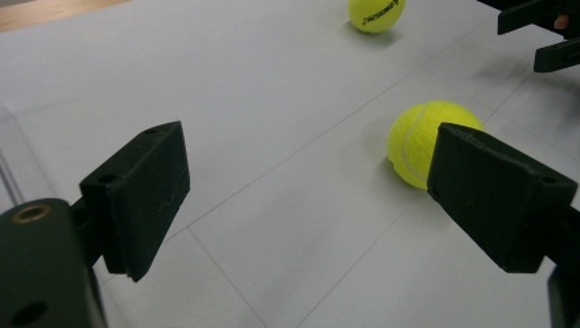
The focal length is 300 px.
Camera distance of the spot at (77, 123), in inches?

9.4 inches.

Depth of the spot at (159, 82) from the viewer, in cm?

27.8 centimeters.

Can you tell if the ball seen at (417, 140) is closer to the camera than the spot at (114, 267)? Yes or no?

No.

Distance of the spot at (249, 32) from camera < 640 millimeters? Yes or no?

Yes.

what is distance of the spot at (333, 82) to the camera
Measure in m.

0.308 meters.

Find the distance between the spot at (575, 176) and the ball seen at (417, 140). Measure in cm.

18.7 centimeters.

